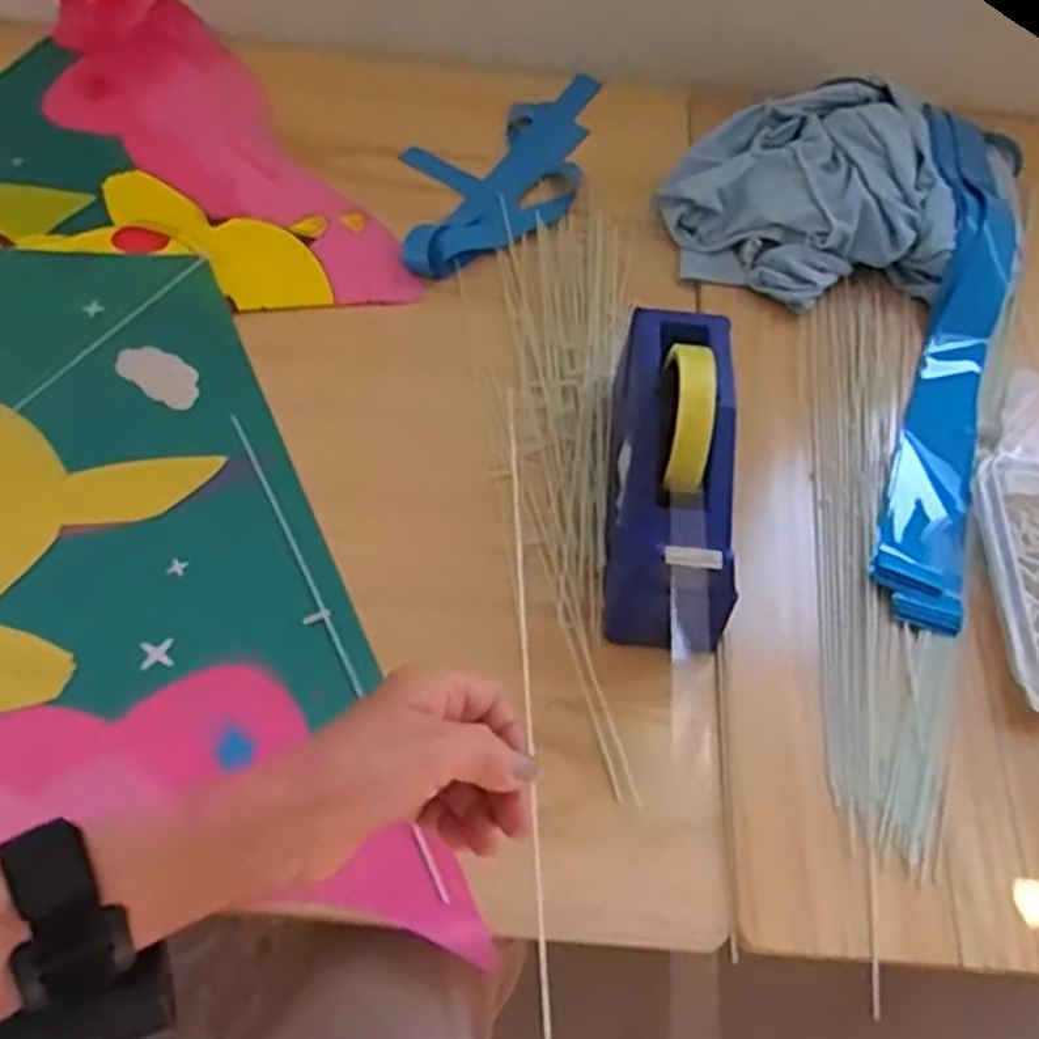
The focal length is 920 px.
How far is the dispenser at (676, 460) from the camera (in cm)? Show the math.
Endpoints: (680, 311), (667, 650)
Real size ≈ 21.0 cm
Size in pixels = √((680 - 667)² + (650 - 311)²) = 339 px
Depth = focal length × real size / size in pixels = 920 × 21.0 / 339 = 57.0 cm
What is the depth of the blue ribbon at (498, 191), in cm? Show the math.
Endpoints: (405, 265), (599, 84)
Real size ≈ 23.0 cm
Size in pixels = √((599 - 405)² + (265 - 84)²) = 265 px
Depth = focal length × real size / size in pixels = 920 × 23.0 / 265 = 79.8 cm
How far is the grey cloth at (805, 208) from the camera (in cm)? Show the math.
Endpoints: (657, 196), (953, 198)
Real size ≈ 24.8 cm
Size in pixels = √((953 - 657)² + (198 - 196)²) = 296 px
Depth = focal length × real size / size in pixels = 920 × 24.8 / 296 = 77.1 cm
